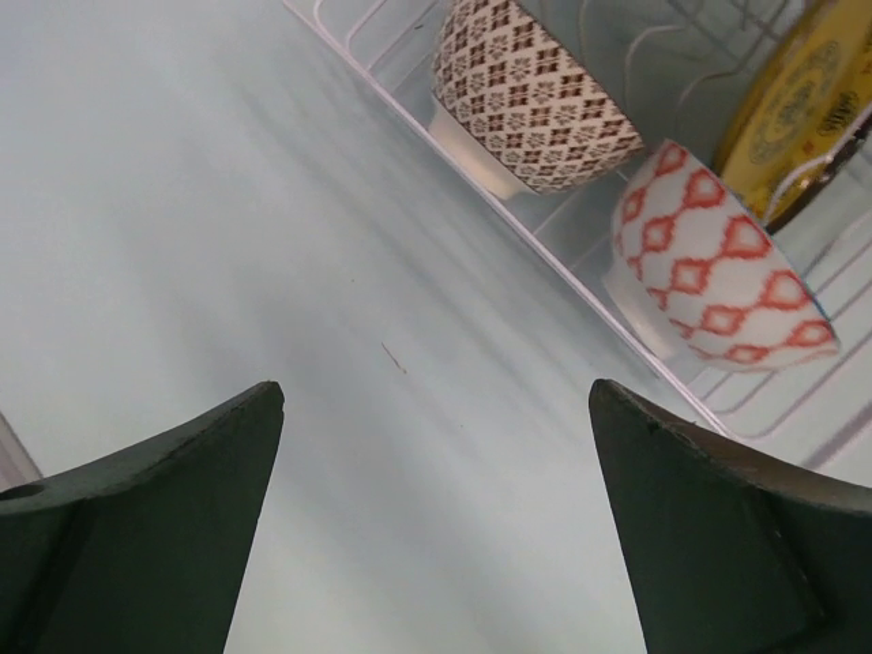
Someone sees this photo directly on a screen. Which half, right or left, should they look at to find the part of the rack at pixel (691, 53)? right
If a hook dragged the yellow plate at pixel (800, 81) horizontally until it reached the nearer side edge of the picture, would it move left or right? right
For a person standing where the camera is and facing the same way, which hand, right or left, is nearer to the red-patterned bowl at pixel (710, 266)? right
